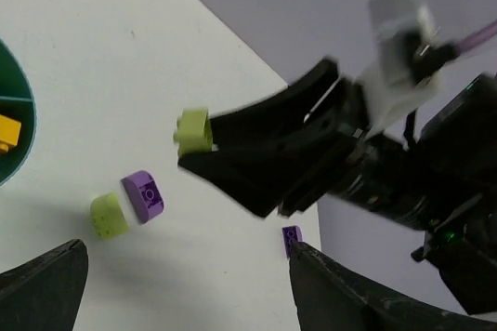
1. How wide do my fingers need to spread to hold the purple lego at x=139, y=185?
3.8 centimetres
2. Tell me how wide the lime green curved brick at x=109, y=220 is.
3.5 centimetres
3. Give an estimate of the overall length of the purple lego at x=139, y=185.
6.1 centimetres
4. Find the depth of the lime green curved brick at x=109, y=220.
40.4 centimetres
